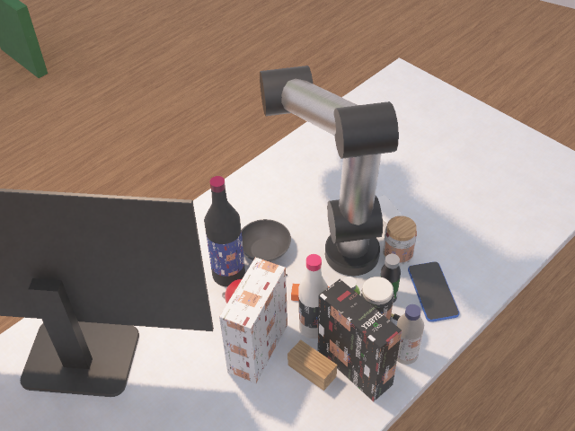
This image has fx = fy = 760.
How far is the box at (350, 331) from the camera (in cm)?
151.3
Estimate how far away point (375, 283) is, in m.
1.56
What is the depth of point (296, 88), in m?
1.56
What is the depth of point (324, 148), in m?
2.02
